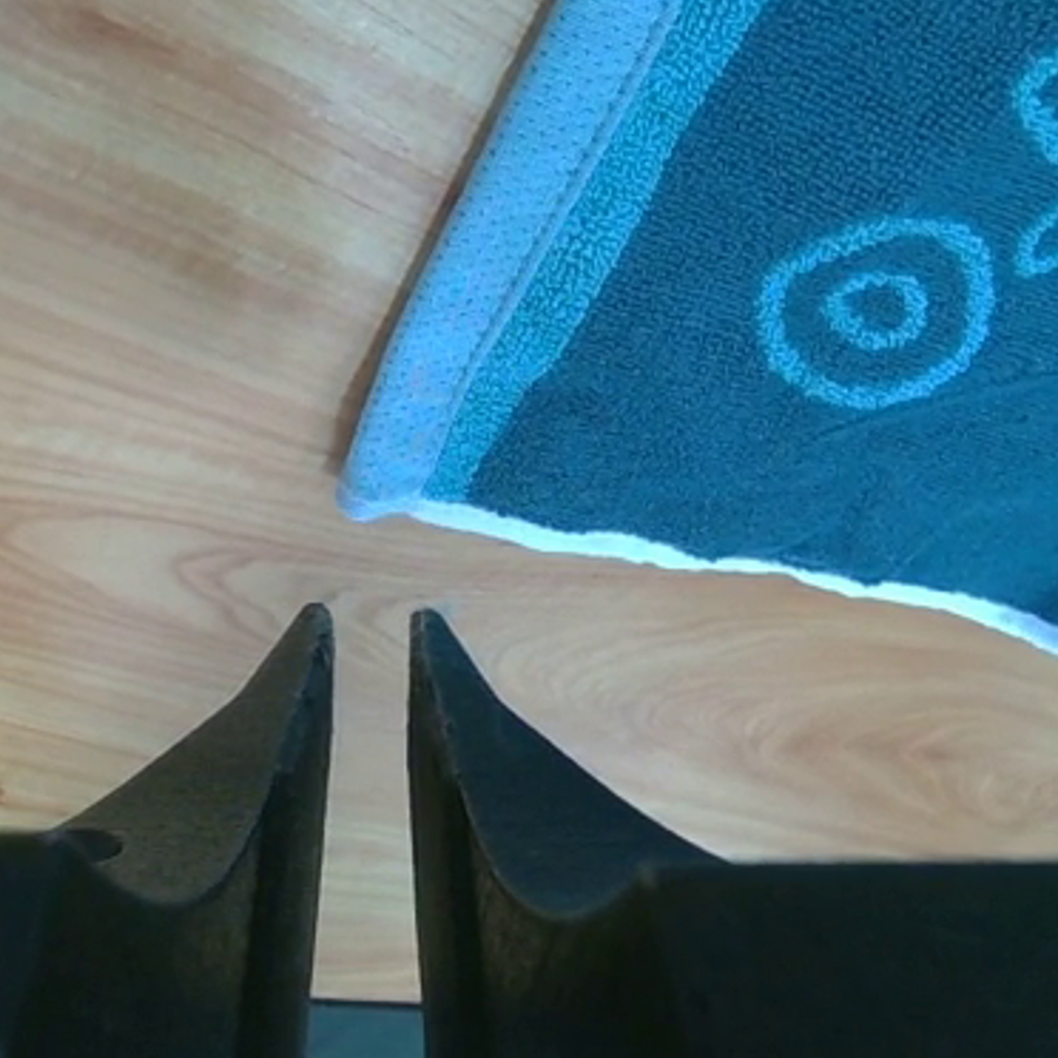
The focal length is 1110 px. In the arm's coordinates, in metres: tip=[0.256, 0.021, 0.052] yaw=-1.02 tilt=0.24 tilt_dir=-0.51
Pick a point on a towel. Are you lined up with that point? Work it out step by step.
Towel: at (848, 271)
Spot straight below the gripper: (314, 426)
Gap right in the image ≈ 0.085 m
Gap up in the image ≈ 0.023 m
Image right, in the arm's axes = (cos(yaw), sin(yaw)) = (cos(-1.02), sin(-1.02)) = (0.523, -0.852)
Image up, in the arm's axes = (-sin(yaw), cos(yaw)) = (0.852, 0.523)
Move = gap right × image right + gap up × image up = 0.085 × (0.523, -0.852) + 0.023 × (0.852, 0.523) = (0.064, -0.060) m
Goal = tip + move = (0.256, 0.021) + (0.064, -0.060) = (0.320, -0.039) m
Length of the move = √(0.064² + (-0.060)²) = 0.088 m
Lined up (within 0.02 m)? 0.088 ≥ 0.02, so no
